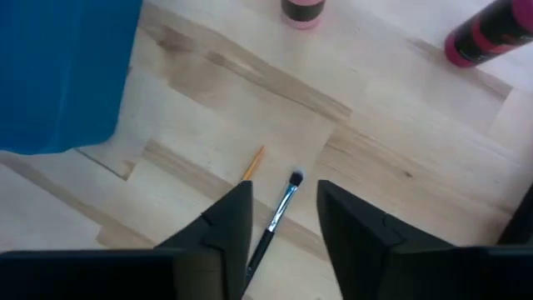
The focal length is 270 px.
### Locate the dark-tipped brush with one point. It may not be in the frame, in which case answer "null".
(286, 193)

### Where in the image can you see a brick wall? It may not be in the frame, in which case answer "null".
null

